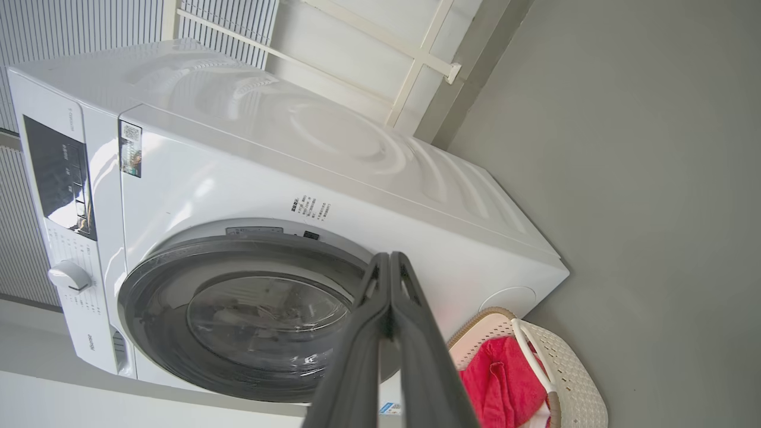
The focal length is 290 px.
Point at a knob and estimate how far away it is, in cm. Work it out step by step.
Location: (68, 276)
Edges: (56, 264), (81, 289)
Span in pixels = sqrt((81 - 56)**2 + (289 - 264)**2) = 35 px
Physical span ~ 5.2 cm
Distance = focal length * physical span / span in pixels = 290 * 5.2 / 35 = 43.1 cm
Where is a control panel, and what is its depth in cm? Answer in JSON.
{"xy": [57, 172], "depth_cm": 35.9}
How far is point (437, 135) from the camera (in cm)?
119.3
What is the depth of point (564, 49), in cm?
74.5
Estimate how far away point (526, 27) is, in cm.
94.4
